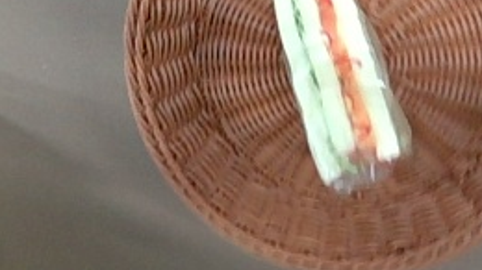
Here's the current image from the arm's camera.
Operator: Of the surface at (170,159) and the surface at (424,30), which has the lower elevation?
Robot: the surface at (424,30)
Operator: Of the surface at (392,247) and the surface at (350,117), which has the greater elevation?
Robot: the surface at (350,117)
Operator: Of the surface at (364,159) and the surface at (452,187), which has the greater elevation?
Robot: the surface at (364,159)
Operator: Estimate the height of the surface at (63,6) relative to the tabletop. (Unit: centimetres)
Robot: 0.0 centimetres
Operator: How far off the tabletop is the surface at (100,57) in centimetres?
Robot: 0.0 centimetres
